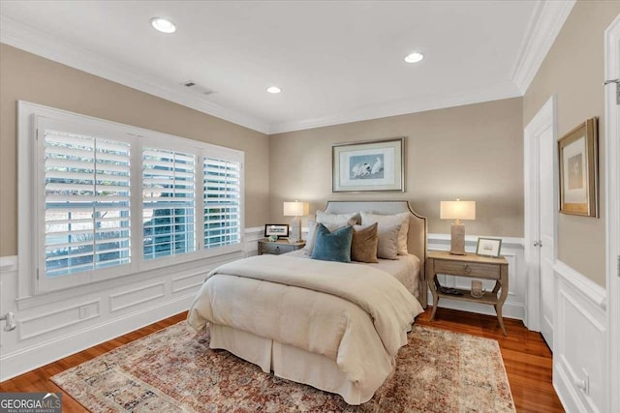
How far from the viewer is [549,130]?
2576 mm

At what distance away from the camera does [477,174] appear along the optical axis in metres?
3.51

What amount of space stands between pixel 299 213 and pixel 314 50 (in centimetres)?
233

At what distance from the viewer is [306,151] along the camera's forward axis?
15.4 ft

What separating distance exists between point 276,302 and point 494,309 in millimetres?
2781

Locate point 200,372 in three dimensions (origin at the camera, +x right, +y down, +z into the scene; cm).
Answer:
(-86, 130, 226)

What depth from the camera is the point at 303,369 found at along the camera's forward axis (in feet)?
6.84

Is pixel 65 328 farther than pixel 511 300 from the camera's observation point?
No

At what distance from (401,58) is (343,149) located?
5.70ft

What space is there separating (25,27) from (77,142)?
896mm

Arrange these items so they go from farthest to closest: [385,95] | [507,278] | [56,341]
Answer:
1. [385,95]
2. [507,278]
3. [56,341]

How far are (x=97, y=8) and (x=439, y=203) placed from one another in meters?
3.84

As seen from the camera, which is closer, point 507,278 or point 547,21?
point 547,21

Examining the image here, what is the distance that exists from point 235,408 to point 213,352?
2.62 feet

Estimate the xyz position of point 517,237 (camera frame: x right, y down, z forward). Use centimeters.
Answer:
(236, 35, 329)

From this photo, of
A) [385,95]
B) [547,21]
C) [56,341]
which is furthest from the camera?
[385,95]

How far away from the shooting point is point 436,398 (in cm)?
196

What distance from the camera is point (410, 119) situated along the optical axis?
153 inches

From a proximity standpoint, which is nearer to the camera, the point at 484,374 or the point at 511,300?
the point at 484,374

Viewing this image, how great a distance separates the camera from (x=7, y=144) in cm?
223

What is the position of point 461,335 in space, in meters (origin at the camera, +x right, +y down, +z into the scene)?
(1.53, 1.30, 2.91)

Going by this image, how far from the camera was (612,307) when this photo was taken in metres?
1.30

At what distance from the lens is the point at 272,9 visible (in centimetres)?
205
